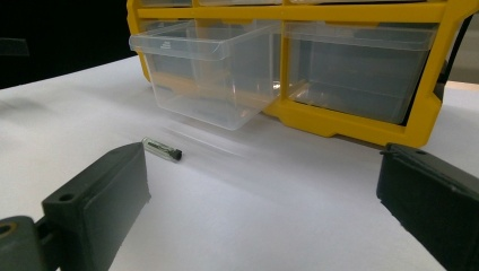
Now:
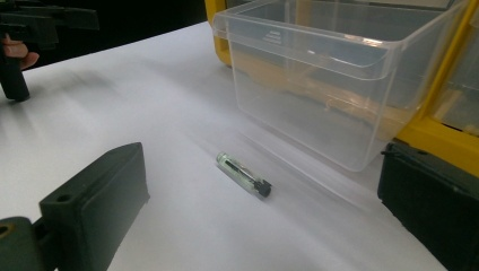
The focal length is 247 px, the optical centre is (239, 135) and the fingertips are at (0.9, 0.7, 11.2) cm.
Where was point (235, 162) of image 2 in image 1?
[155, 142]
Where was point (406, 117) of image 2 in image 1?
[268, 99]
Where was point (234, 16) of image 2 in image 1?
[142, 36]
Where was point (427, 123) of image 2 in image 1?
[286, 102]
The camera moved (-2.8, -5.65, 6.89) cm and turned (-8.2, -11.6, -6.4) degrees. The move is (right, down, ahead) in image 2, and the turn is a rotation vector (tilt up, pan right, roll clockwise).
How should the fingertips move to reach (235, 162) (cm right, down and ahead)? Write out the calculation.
Match in image 1: (155, 142)
Lens distortion: small
With the camera's turn undone = (155, 142) rotated by (8.2, 11.6, 6.4) degrees = (209, 101)
Disparity in y = 101 - 162 = -61 px
Pixels from centre = 101 - 135 = -34 px
Depth = (focal length * move down - pixels from centre * move ahead) / disparity = (247 * (-5.65) - (-34) * 6.89) / (-61) = (-1395.55 - (-234.26)) / (-61) = -1161.29 / (-61) = 19.0 cm
Right of the camera = (x - centre x) * depth / focal length = (235 - 239) * 19.0 / 247 = -0.3 cm
Down from the camera = (y - centre y) * depth / focal length = (162 - 135) * 19.0 / 247 = 2.1 cm
From the fingertips = (right, down, depth) - fingertips = (-0.3, 2.1, 19.0) - (0.9, 0.7, 11.2) = (-1.2, 1.4, 7.8) cm
Between the fingers? no
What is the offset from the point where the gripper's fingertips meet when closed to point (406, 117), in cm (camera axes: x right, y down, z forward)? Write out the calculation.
Match in image 1: (268, 99)
Lens distortion: small
With the camera's turn undone = (268, 99) rotated by (8.2, 11.6, 6.4) degrees = (329, 66)
Disparity in x = 329 - 406 = -77 px
Pixels from centre = 329 - 239 = 90 px
Depth = (focal length * move right - pixels from centre * move ahead) / disparity = (247 * (-2.8) - 90 * 6.89) / (-77) = (-691.6 - 620.1) / (-77) = -1311.7 / (-77) = 17.0 cm
Right of the camera = (x - centre x) * depth / focal length = (406 - 239) * 17.0 / 247 = 11.5 cm
Down from the camera = (y - centre y) * depth / focal length = (117 - 135) * 17.0 / 247 = -1.2 cm
From the fingertips = (right, down, depth) - fingertips = (11.5, -1.2, 17.0) - (0.9, 0.7, 11.2) = (10.6, -1.9, 5.8) cm
Between the fingers? no
